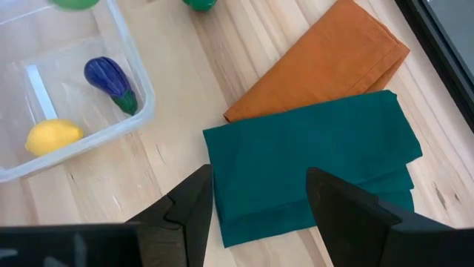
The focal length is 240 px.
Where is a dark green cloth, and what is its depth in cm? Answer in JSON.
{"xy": [289, 156], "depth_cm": 27.1}
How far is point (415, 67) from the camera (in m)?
0.321
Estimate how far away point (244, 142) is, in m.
0.269
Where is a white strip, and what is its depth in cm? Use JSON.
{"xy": [37, 82], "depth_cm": 28.8}
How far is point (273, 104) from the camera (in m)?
0.289
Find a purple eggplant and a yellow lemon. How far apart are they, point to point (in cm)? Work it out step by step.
Purple eggplant: at (112, 80), depth ≈ 25.9 cm
Yellow lemon: at (54, 135), depth ≈ 23.9 cm
Difference across the image ≈ 7.6 cm
Depth difference = 25.9 - 23.9 = 2.0 cm
Total distance = √(difference across the image² + depth difference²) = √(7.6² + 2.0²) = 7.9 cm
